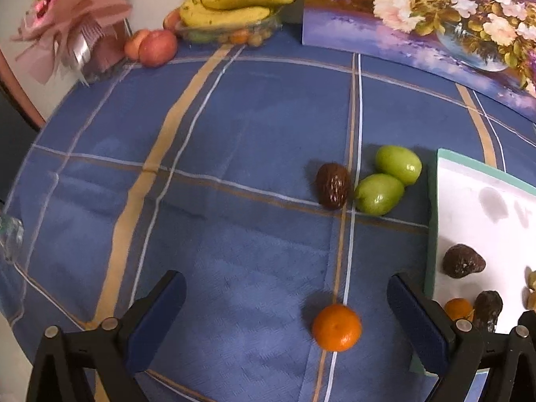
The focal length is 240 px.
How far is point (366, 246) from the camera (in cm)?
21.1
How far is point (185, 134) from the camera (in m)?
0.27
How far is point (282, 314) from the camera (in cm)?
18.8
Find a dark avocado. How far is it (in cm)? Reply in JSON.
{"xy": [333, 185], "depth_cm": 21.1}
